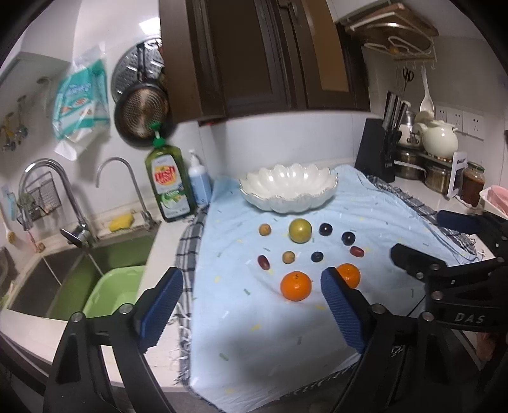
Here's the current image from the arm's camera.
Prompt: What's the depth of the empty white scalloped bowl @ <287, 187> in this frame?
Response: It's 642 millimeters away.

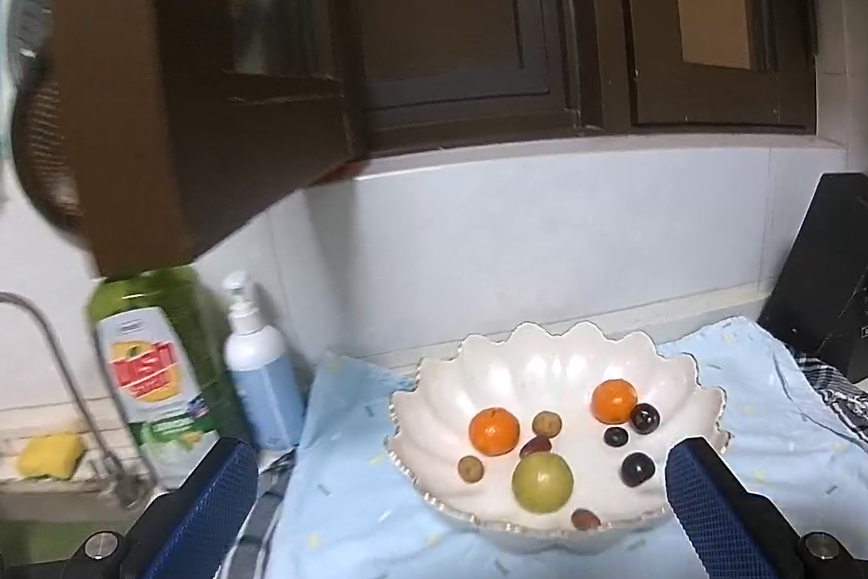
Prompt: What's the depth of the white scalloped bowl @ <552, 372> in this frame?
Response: It's 506 millimeters away.

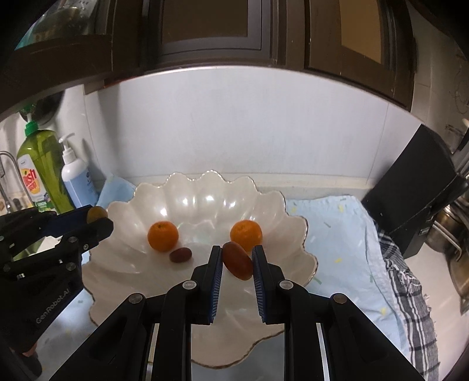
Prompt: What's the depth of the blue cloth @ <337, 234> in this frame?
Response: It's 270 millimeters away.

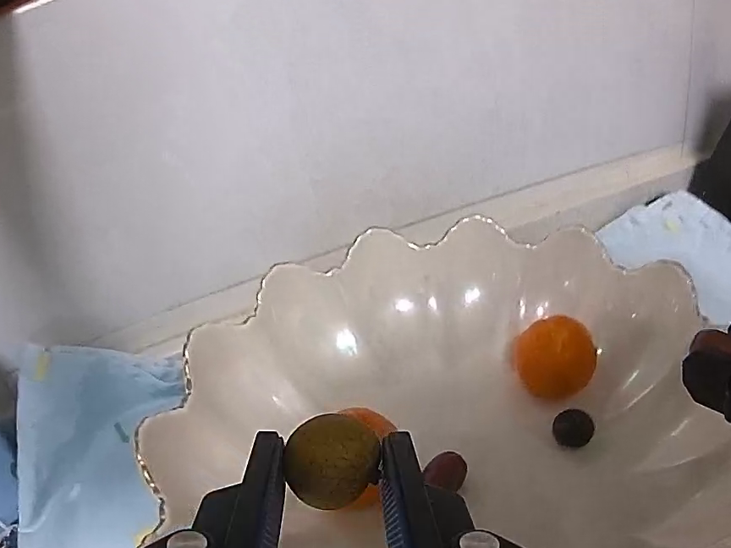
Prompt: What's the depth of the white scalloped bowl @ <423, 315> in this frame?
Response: It's 298 millimeters away.

